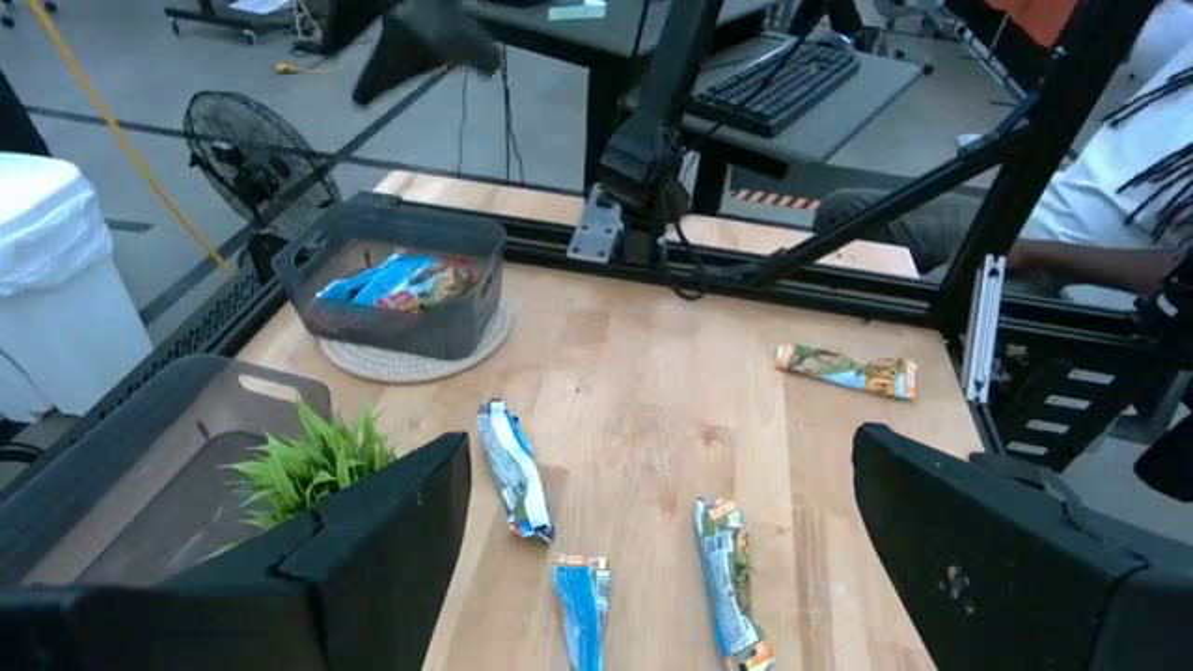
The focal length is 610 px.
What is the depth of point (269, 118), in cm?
170.8
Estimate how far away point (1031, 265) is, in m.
1.08
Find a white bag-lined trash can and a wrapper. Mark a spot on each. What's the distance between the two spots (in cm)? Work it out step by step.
White bag-lined trash can: pixel (71, 328), depth ~ 135.3 cm
Wrapper: pixel (884, 375), depth ~ 61.3 cm
Offset across the image ~ 149.0 cm
Depth offset = 135.3 - 61.3 = 74.0 cm
Total distance = sqrt(offset across the image**2 + depth offset**2) = sqrt(149.0**2 + 74.0**2) = 166.4 cm
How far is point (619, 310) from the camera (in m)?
0.68
